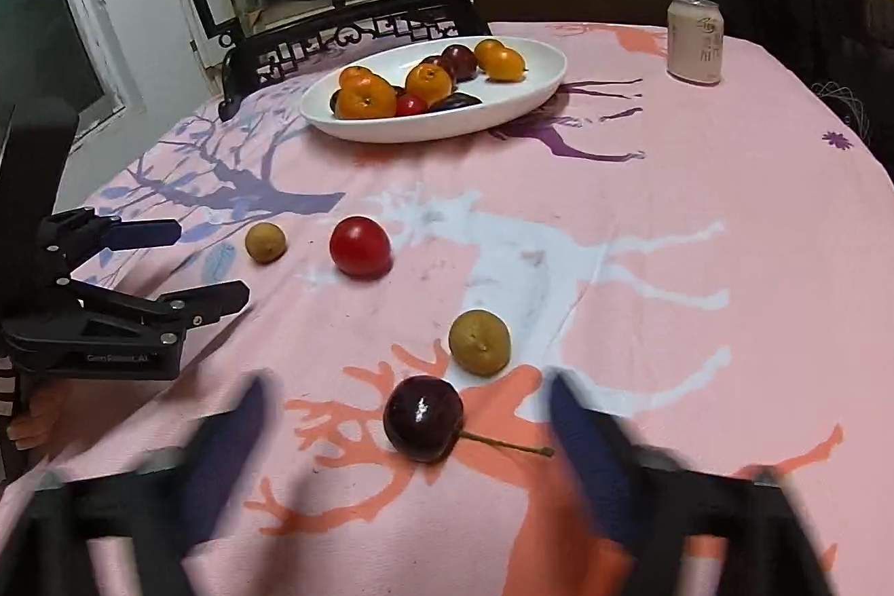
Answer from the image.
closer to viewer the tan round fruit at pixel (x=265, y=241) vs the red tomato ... red tomato
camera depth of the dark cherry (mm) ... 133
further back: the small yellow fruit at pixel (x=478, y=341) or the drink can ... drink can
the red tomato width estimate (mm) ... 32
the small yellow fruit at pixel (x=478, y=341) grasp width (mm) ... 28
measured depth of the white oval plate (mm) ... 362
